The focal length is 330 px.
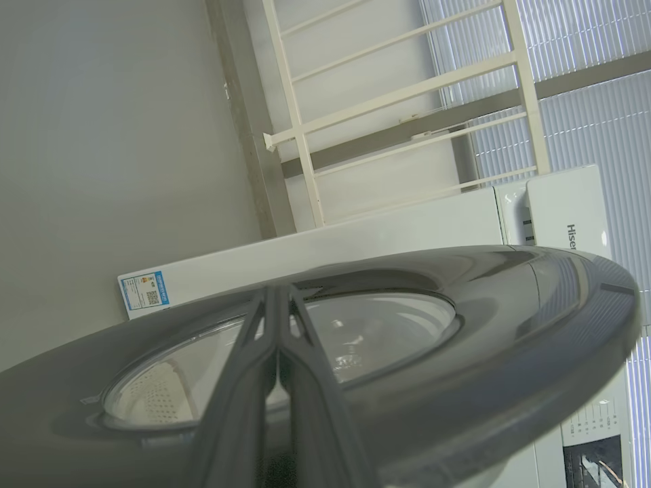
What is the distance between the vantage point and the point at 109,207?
24.41 inches

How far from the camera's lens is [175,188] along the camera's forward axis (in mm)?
818

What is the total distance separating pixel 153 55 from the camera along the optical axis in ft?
2.689

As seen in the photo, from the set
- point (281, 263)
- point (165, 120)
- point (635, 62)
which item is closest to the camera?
point (281, 263)

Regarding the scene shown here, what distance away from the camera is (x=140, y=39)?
778mm

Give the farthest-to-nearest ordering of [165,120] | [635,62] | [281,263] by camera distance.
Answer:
[635,62] → [165,120] → [281,263]

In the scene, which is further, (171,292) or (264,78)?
(264,78)

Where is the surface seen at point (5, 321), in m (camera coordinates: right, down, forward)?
(-0.462, 0.114, 0.418)

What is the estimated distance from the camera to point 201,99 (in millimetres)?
1016

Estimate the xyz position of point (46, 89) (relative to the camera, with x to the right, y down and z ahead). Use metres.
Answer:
(-0.506, -0.282, 0.525)

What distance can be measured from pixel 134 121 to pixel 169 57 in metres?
0.298

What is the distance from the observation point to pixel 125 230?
649 millimetres

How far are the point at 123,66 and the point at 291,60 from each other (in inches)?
25.83

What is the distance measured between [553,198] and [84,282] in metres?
0.741

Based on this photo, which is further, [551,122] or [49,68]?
[551,122]

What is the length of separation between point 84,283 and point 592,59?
1.734m

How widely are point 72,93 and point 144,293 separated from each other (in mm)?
419

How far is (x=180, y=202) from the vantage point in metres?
0.834

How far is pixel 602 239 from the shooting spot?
1.520 feet

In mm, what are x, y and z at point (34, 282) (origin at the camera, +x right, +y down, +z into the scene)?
(-459, 63, 464)

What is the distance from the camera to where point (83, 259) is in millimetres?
552

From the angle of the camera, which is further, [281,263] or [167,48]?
[167,48]

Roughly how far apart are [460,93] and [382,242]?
1083 mm
